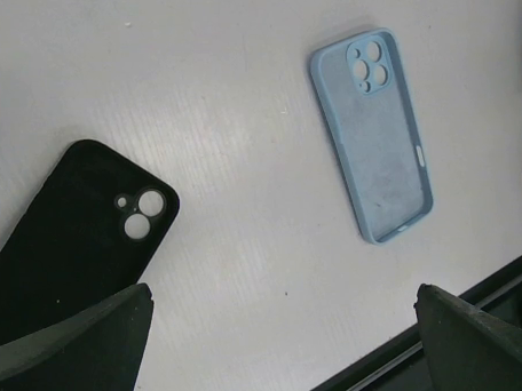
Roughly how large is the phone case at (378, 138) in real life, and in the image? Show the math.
Physical span ~ 16.8 cm
Edge pixels: (347, 39), (407, 227)
Apparent span = sqrt((407 - 347)**2 + (227 - 39)**2) = 197 px
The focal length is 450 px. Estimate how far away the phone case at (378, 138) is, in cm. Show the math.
Distance from the camera = focal length * physical span / apparent span = 450 * 16.8 / 197 = 38.4 cm
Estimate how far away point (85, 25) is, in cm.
25.9
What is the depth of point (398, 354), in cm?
43.4
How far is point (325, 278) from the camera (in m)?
0.37
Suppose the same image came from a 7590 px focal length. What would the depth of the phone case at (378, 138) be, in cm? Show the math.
Distance from the camera = focal length * physical span / apparent span = 7590 * 16.8 / 197 = 647.3 cm
